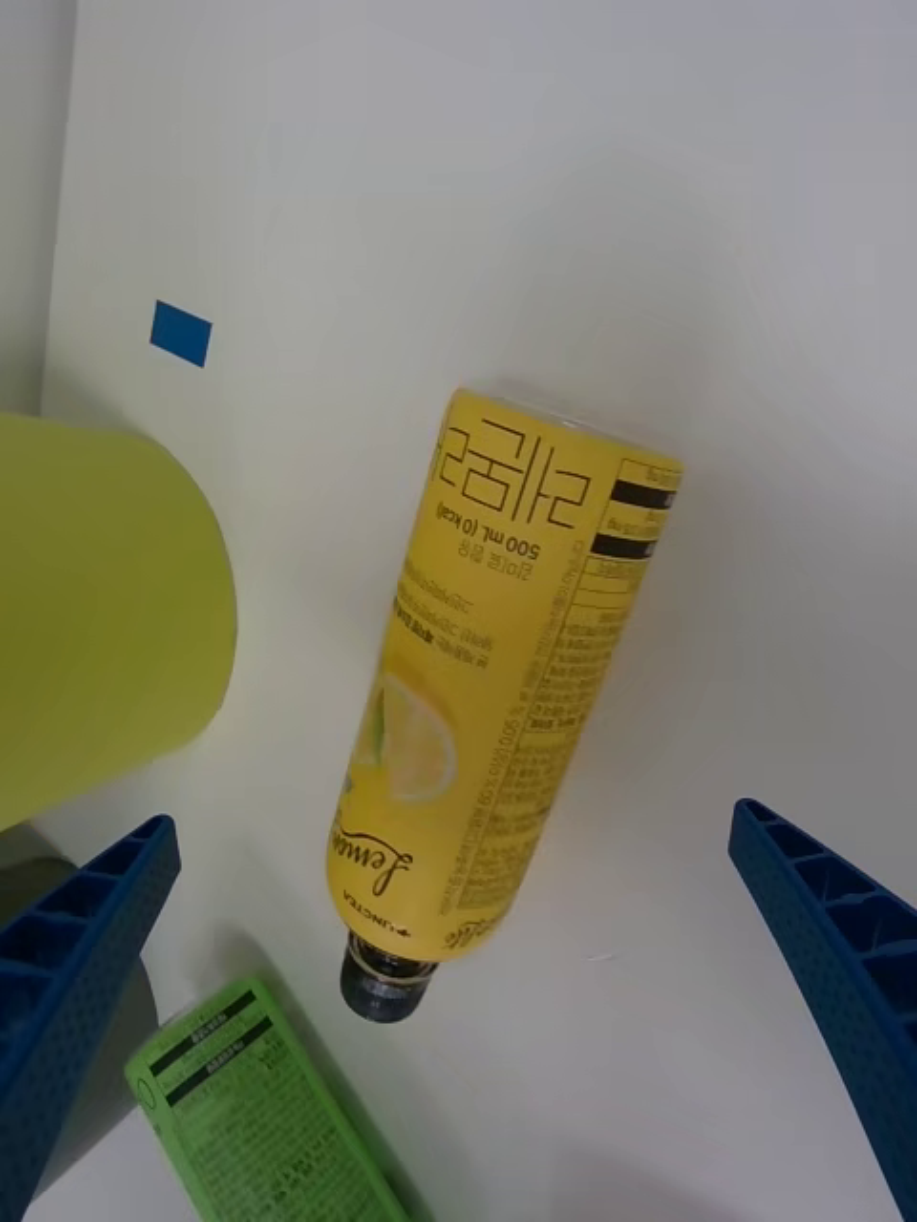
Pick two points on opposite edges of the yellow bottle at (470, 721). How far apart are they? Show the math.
True span ≈ 5.9 cm
Opposite edges: (374, 685), (571, 759)
Span in the image = sqrt((571 - 374)^2 + (759 - 685)^2) = 210 px
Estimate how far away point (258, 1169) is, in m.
0.285
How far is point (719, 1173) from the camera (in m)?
0.238
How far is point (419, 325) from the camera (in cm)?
25.7
